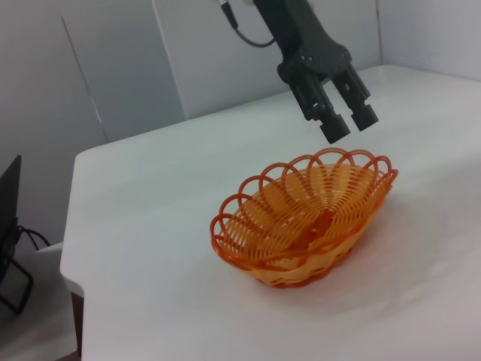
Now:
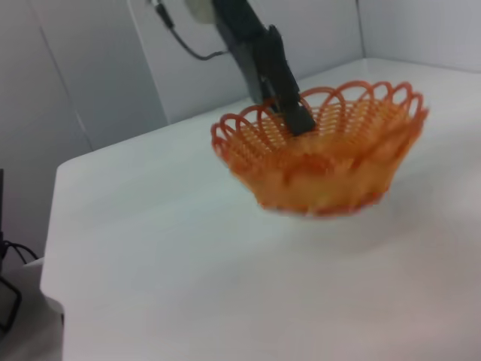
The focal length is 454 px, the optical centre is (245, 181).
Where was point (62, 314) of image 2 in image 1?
[80, 297]
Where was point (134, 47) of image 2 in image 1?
[154, 43]
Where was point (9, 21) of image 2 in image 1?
[34, 11]
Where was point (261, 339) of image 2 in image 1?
[273, 329]
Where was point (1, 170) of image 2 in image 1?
[19, 156]
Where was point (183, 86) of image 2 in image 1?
[201, 83]
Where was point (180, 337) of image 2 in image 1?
[195, 323]
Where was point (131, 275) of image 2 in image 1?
[148, 263]
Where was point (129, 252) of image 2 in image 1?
[146, 241]
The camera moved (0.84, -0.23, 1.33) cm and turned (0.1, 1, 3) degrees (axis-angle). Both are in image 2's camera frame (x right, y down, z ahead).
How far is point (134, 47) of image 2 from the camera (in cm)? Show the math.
Match in image 1: (154, 43)
Lens distortion: small
Corrected for the turn = (154, 43) rotated by (-0.1, -1, -3) degrees = (139, 49)
Parallax in x = 139 − 134 = 5 px, too small to triangulate
Estimated depth ≈ 109.2 cm
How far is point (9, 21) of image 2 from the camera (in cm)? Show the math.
Match in image 1: (34, 11)
Lens distortion: small
Corrected for the turn = (34, 11) rotated by (-0.1, -1, -3) degrees = (16, 22)
Parallax in x = 16 − 9 = 7 px, too small to triangulate
Estimated depth ≈ 101.5 cm
